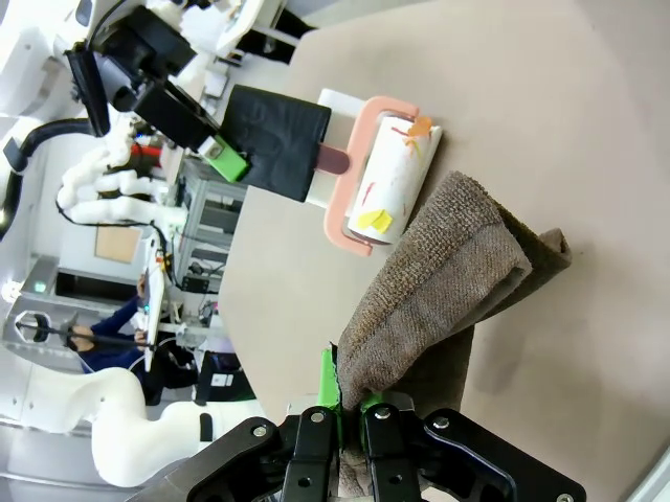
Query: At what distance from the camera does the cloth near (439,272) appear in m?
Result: 0.110
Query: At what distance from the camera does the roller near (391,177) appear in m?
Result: 0.304
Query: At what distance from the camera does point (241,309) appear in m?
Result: 0.662
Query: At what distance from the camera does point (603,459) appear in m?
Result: 0.164
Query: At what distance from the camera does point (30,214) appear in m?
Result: 3.827
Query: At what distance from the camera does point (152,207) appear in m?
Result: 1.853
